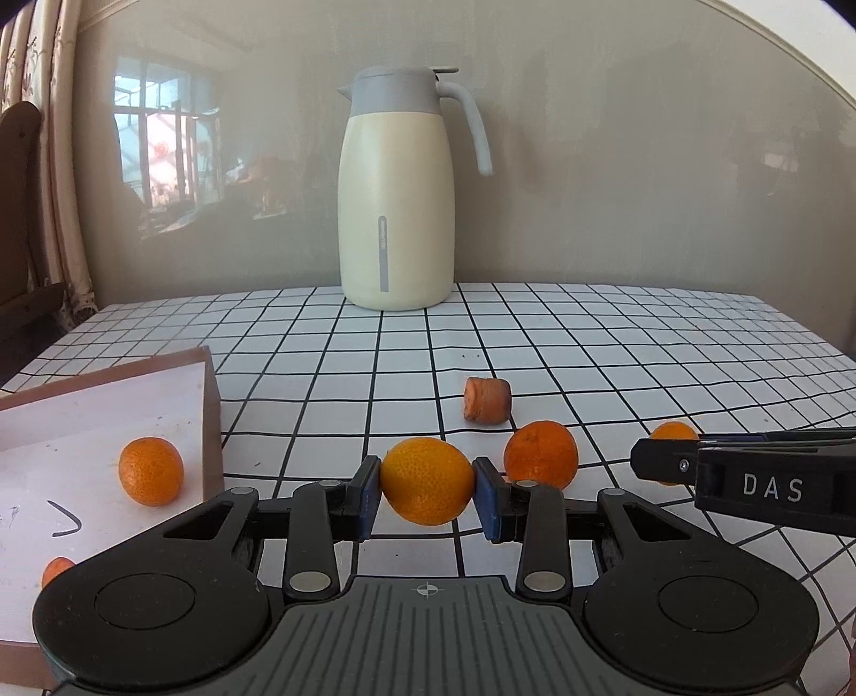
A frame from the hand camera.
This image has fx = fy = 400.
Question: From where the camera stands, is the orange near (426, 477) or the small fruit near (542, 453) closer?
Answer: the orange

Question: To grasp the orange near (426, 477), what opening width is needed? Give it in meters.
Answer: about 0.033 meters

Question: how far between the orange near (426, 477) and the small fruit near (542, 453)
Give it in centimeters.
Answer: about 7.5 centimeters

